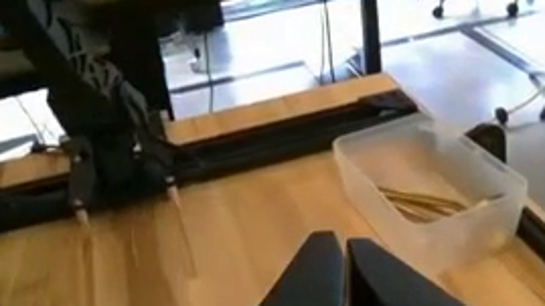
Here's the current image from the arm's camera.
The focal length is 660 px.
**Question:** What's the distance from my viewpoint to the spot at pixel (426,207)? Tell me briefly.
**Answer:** 0.681 m.

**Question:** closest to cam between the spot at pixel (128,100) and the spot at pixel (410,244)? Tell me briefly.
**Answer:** The spot at pixel (410,244), it seems.

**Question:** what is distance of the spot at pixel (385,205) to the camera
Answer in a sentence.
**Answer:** Its depth is about 0.614 m.

